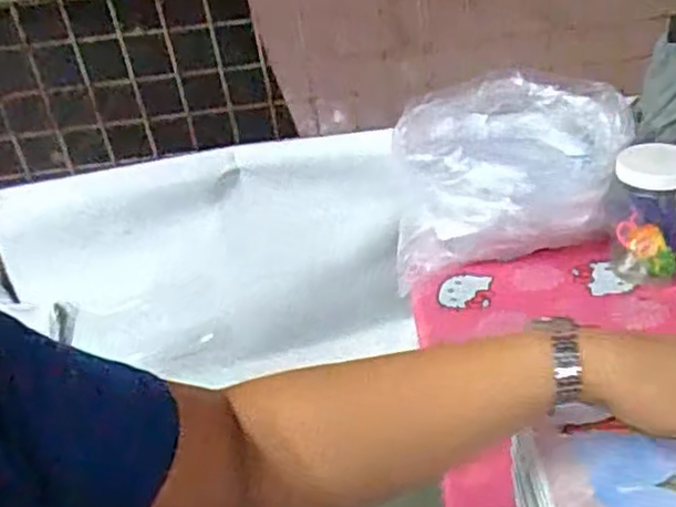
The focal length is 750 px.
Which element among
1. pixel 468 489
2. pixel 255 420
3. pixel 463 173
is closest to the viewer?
pixel 255 420

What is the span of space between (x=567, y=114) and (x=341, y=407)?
0.672 meters

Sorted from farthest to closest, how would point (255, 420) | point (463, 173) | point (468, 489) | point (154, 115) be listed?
point (154, 115) → point (463, 173) → point (468, 489) → point (255, 420)

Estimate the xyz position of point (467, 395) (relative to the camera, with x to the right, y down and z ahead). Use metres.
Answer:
(0.076, 0.083, 0.430)

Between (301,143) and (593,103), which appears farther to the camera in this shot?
(301,143)

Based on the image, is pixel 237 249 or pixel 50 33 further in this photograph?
pixel 237 249

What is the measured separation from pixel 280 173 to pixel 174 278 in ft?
0.668

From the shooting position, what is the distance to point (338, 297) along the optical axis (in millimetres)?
1087

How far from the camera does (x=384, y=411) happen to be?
0.431m

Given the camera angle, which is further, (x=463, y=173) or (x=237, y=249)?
(x=237, y=249)

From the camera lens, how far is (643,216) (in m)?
0.860

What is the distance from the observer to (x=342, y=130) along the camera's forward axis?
40.77 inches

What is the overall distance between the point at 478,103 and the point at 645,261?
0.985 ft

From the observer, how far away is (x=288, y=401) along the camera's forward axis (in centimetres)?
43.0

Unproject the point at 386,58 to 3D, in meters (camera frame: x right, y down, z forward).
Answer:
(0.065, -0.255, 0.988)

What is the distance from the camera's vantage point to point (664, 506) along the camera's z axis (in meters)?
0.430

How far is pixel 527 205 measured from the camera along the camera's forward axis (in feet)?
2.826

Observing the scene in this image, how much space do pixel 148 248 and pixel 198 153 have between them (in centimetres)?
14.5

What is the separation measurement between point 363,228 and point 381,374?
0.650 meters

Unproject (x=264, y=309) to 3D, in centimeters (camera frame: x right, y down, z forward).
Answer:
(-10.1, 7.9, 107.9)

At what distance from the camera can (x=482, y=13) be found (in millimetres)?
1029

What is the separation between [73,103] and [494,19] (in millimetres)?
565

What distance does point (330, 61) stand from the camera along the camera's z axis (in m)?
0.998
